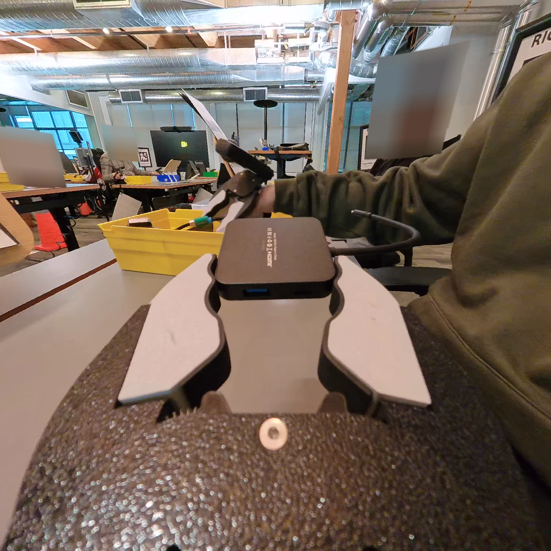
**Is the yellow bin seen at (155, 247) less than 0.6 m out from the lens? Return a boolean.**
True

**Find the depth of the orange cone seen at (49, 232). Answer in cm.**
266 cm.

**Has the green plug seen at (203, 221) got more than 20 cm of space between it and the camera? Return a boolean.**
True

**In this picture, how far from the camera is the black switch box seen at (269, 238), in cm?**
13 cm.

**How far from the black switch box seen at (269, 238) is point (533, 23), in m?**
0.89 m.

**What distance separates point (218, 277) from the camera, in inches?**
4 in.

